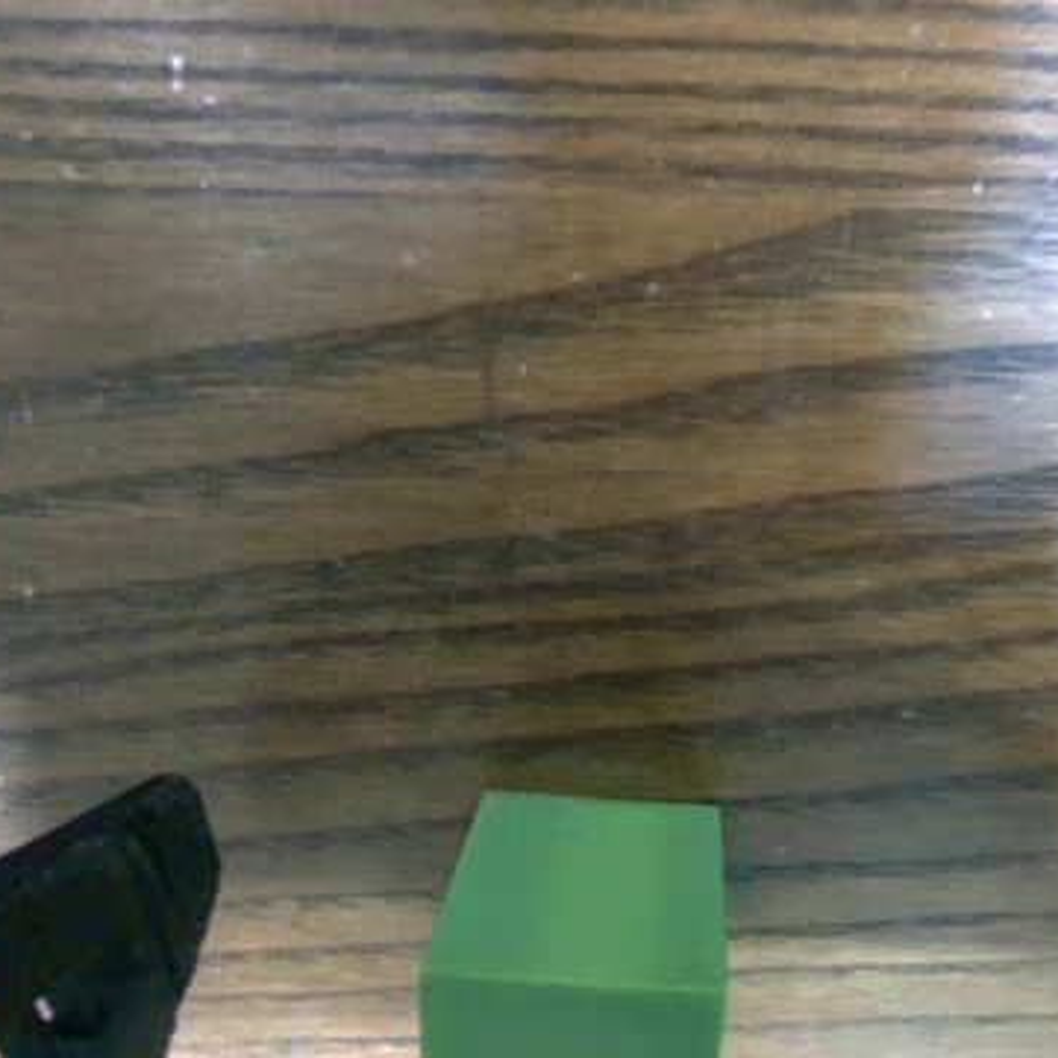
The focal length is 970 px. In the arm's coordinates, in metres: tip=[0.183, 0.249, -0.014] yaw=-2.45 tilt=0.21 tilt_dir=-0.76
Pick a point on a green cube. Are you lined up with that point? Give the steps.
Green cube: at (571, 971)
Where the gripper would land: (665, 833)
Error right in the picture ≈ -0.007 m
Error up in the picture ≈ -0.001 m
Picture right, in the arm's axes = (cos(yaw), sin(yaw)) = (cos(-2.45), sin(-2.45)) = (-0.770, -0.638)
Picture up, in the arm's axes = (-sin(yaw), cos(yaw)) = (0.638, -0.770)
Move = error right × picture right + error up × picture up = -0.007 × (-0.770, -0.638) + (-0.001) × (0.638, -0.770) = (0.005, 0.005) m
Target = tip + move = (0.183, 0.249) + (0.005, 0.005) = (0.188, 0.254) m
Length of the move = √(0.005² + 0.005²) = 0.007 m
Lined up (within 0.02 m)? 0.007 < 0.02, so yes
